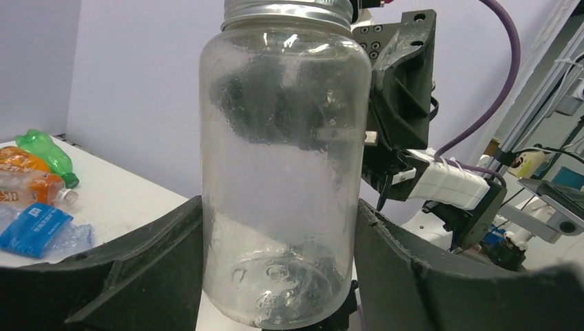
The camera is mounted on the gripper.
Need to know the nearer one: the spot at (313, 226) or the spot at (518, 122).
The spot at (313, 226).
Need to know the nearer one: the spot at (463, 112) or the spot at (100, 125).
The spot at (463, 112).
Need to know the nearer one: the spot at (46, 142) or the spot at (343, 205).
The spot at (343, 205).
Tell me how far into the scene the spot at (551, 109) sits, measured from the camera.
22.5 inches.
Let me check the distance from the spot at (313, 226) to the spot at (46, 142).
29.7 inches.
